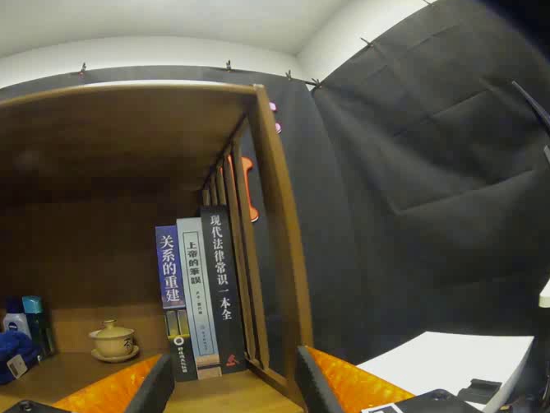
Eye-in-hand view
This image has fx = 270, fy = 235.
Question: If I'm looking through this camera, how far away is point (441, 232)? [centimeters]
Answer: Approximately 94.7 cm

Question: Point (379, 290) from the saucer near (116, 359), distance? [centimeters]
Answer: Approximately 108.7 cm

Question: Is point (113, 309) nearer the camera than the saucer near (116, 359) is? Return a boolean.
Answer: False

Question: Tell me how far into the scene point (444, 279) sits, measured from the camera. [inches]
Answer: Approximately 34.9 in

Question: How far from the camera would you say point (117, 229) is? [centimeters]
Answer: Approximately 53.6 cm

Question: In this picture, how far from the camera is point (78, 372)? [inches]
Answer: Approximately 10.8 in

